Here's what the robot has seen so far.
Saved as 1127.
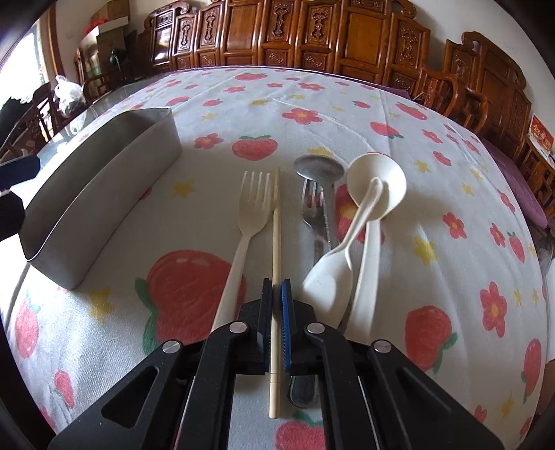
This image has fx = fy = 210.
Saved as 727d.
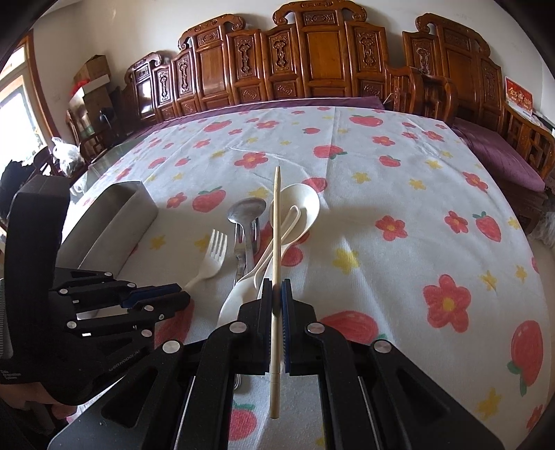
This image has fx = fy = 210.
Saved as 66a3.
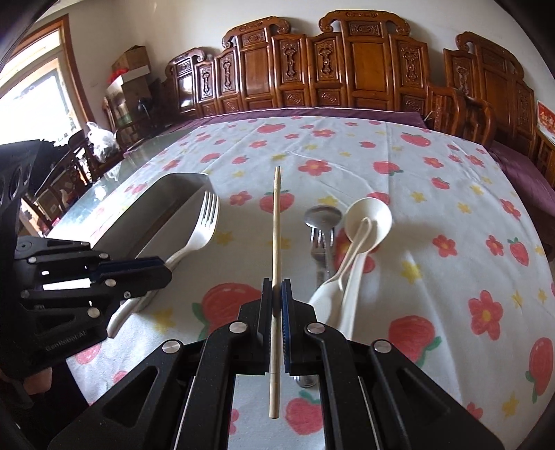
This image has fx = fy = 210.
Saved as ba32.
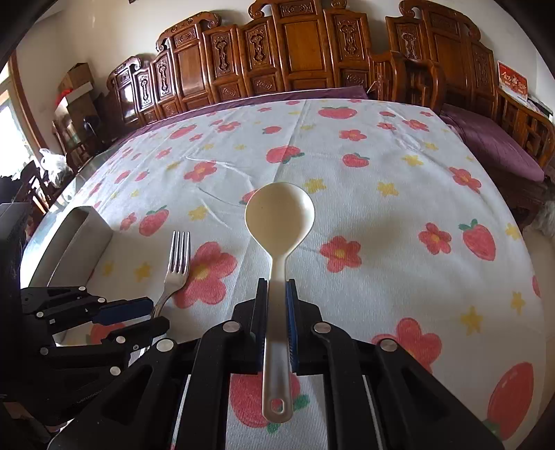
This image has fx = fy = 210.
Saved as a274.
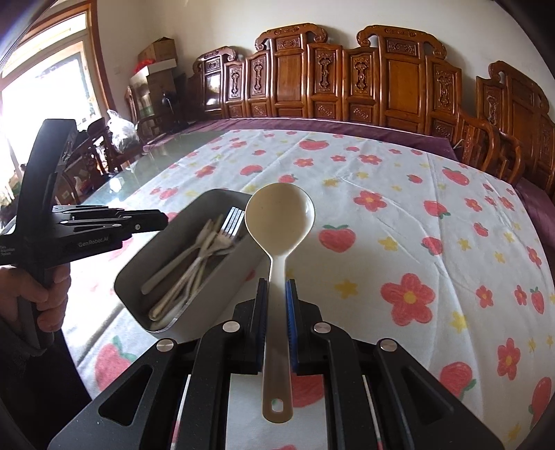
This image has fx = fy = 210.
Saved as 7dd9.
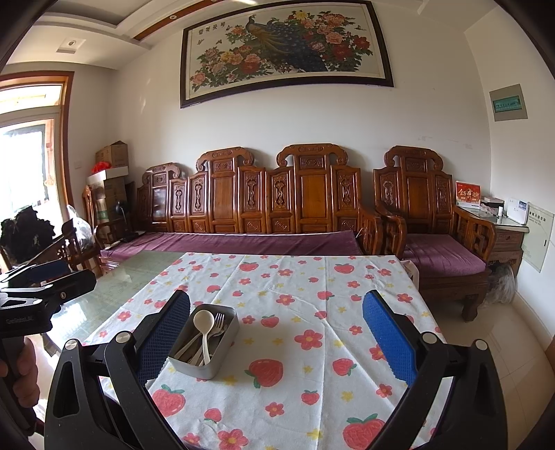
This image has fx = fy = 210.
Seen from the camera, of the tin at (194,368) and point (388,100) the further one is point (388,100).
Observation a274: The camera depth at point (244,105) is 137.0 cm.
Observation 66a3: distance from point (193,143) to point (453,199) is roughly 68.4 cm
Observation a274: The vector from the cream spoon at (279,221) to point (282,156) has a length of 37.7 cm.
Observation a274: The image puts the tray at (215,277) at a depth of 19.8 cm.
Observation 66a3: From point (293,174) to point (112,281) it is 30.7 cm.
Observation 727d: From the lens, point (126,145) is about 69.3 cm away.
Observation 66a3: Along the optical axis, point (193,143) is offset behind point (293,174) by 25.4 cm.
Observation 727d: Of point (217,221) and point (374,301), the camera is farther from point (217,221).
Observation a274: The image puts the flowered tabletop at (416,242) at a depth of 25.3 cm.
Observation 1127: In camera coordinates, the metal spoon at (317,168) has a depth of 17.4 cm.
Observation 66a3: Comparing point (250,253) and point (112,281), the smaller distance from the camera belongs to point (112,281).
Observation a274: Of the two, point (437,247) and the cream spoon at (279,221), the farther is point (437,247).
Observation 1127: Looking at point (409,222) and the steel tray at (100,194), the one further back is point (409,222).
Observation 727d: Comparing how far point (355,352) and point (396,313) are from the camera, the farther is point (396,313).
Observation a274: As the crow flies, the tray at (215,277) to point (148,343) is 12.8 cm.
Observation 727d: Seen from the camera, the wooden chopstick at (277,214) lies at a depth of 16.4 cm.
